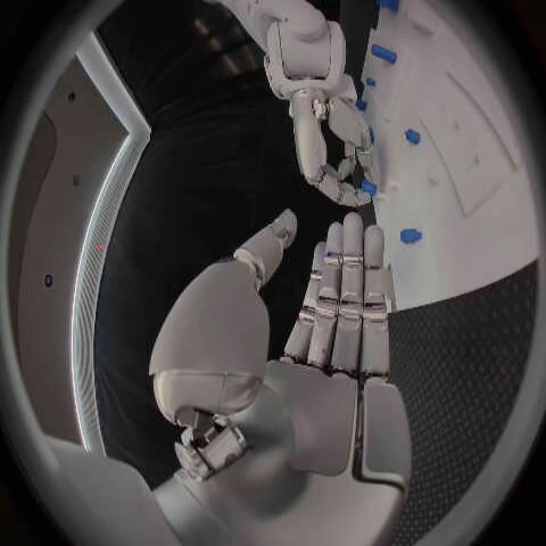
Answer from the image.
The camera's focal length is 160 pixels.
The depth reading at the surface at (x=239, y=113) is 96.6 centimeters.
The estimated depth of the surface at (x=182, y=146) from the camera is 92.7 centimeters.
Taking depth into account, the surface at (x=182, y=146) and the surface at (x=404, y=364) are 148.1 centimeters apart.
